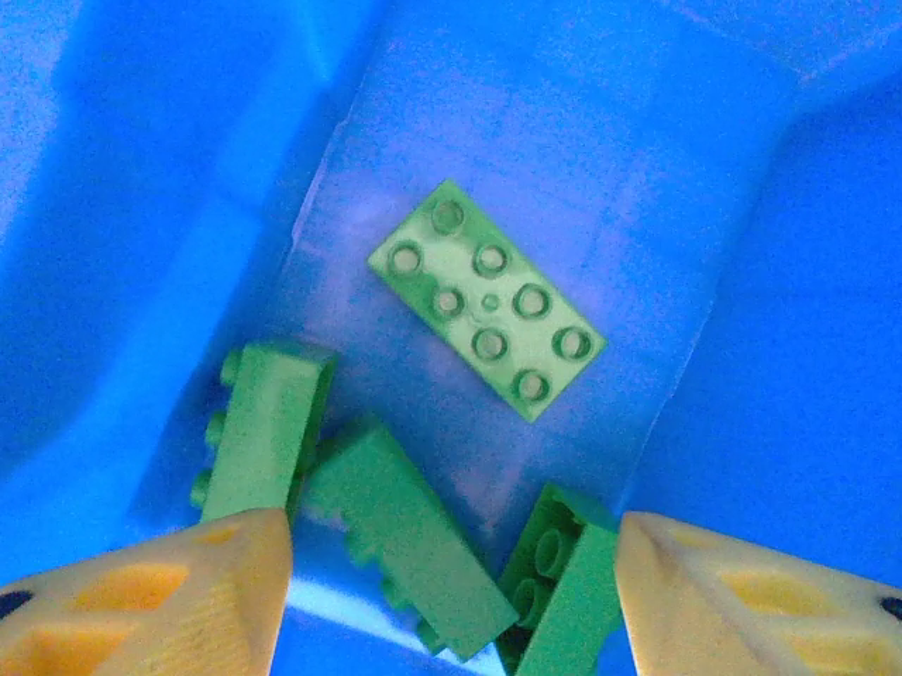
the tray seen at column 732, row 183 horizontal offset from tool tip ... right by 8.6 centimetres
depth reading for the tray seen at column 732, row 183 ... 17.2 centimetres
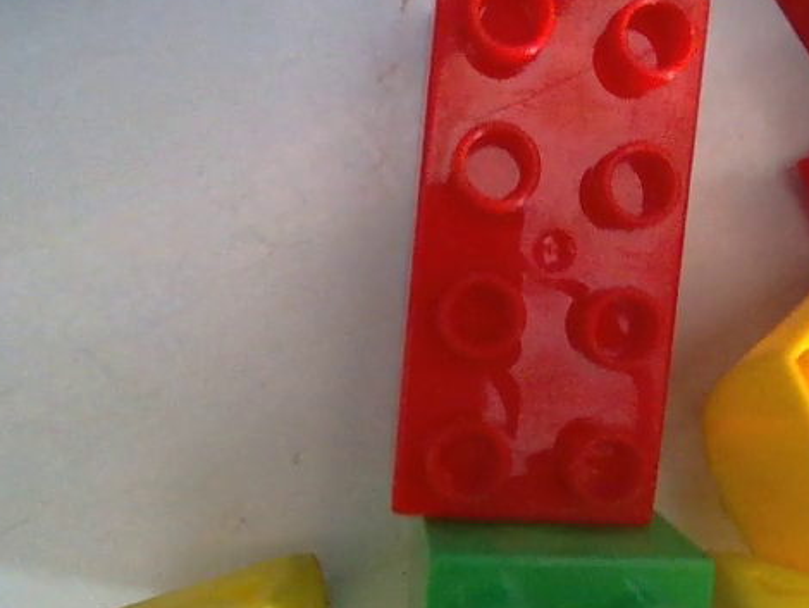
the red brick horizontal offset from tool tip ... right by 0.4 centimetres
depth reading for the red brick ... 7.5 centimetres
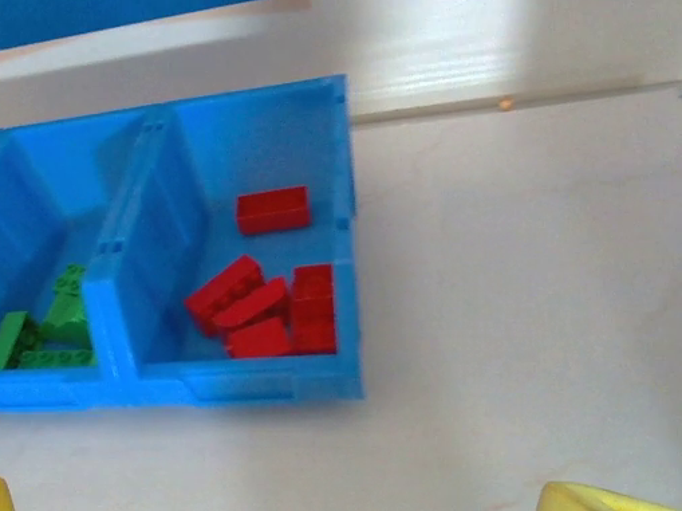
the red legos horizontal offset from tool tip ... left by 0.5 centimetres
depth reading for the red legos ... 37.7 centimetres
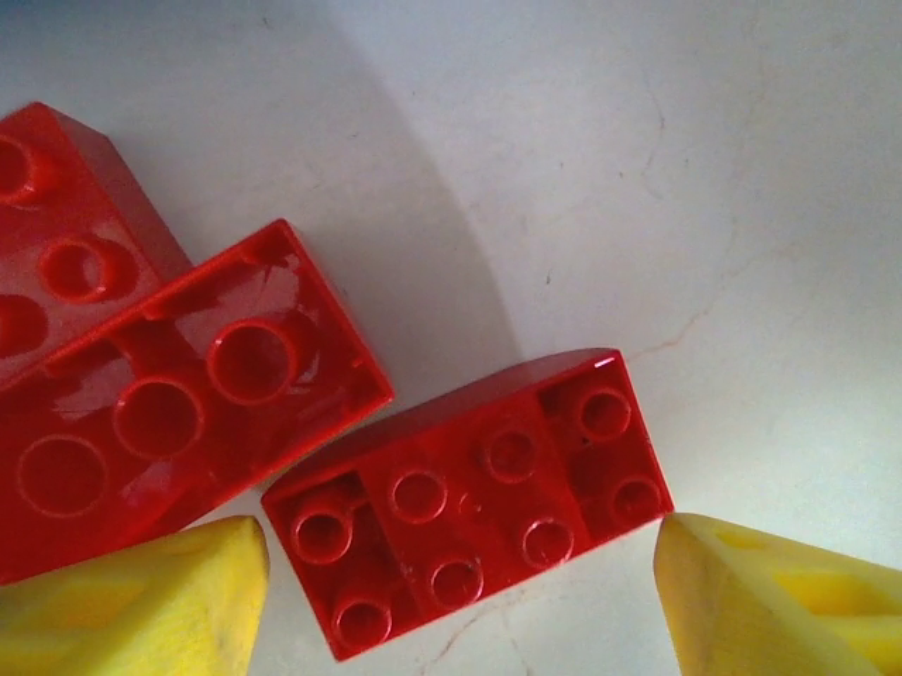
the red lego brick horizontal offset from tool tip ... right by 0.2 centimetres
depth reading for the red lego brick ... 8.9 centimetres
